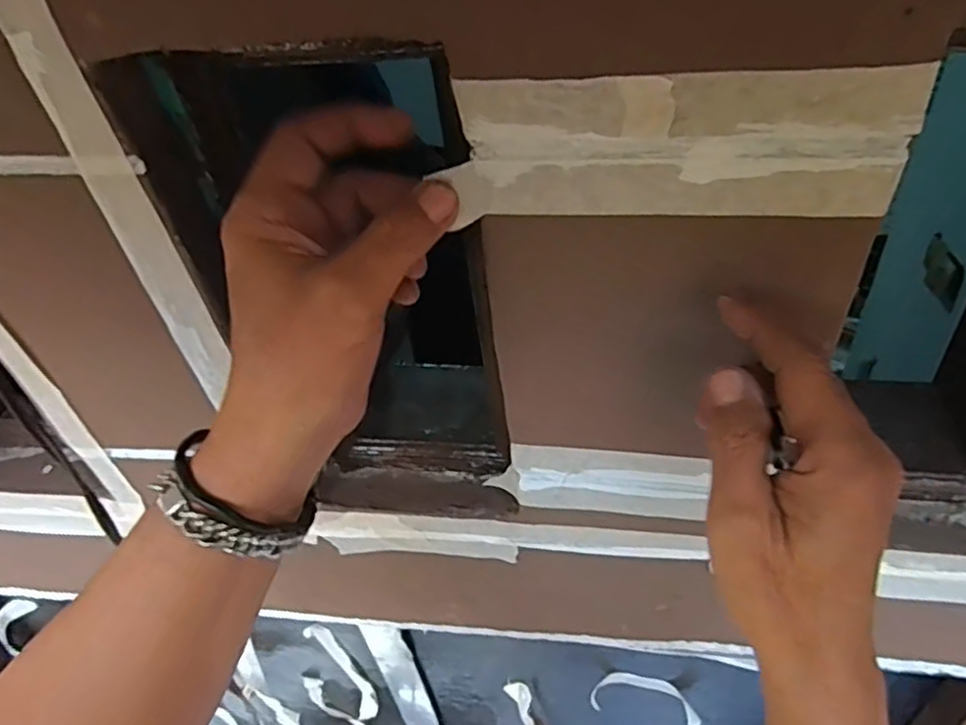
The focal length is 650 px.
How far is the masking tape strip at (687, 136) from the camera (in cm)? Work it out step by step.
Edge pixels: (438, 176), (907, 158)
Physical size: about 17.8 cm
Size in the image = sqrt((907 - 438)^2 + (176 - 158)^2) = 469 px
Depth = focal length * physical size / size in the image = 650 * 17.8 / 469 = 24.7 cm
